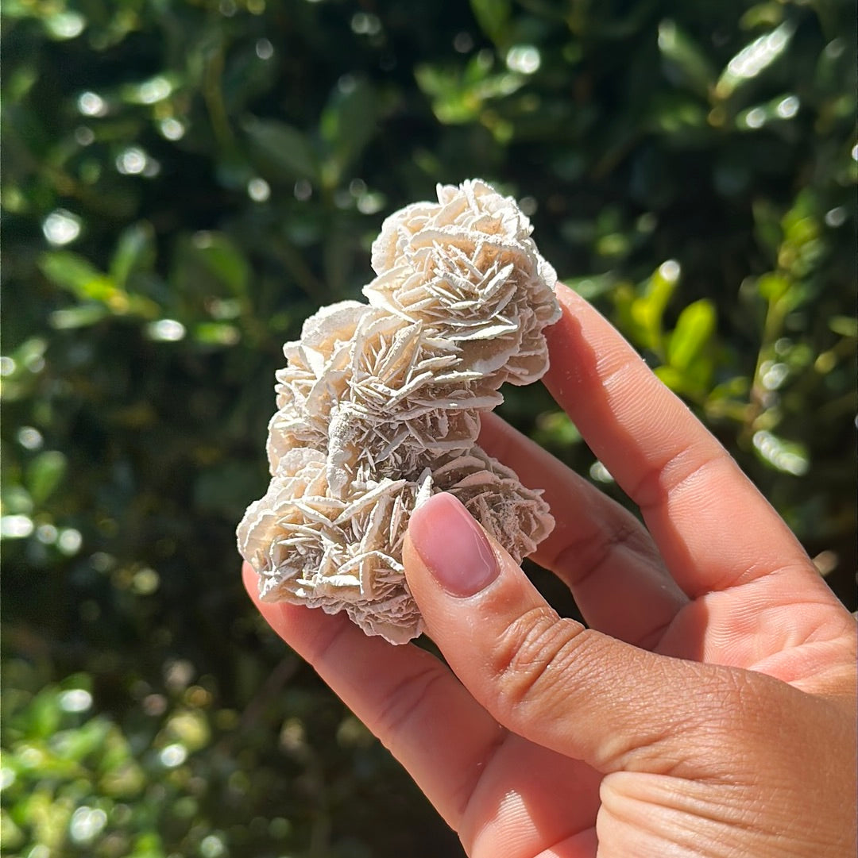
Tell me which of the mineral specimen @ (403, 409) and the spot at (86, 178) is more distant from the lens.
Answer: the spot at (86, 178)
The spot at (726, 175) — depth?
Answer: 0.237 meters
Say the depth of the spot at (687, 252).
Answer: 0.253 meters
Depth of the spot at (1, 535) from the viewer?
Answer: 0.251 meters
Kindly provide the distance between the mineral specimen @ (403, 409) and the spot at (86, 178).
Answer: 0.092 meters
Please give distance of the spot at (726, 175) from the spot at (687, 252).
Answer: 0.021 meters
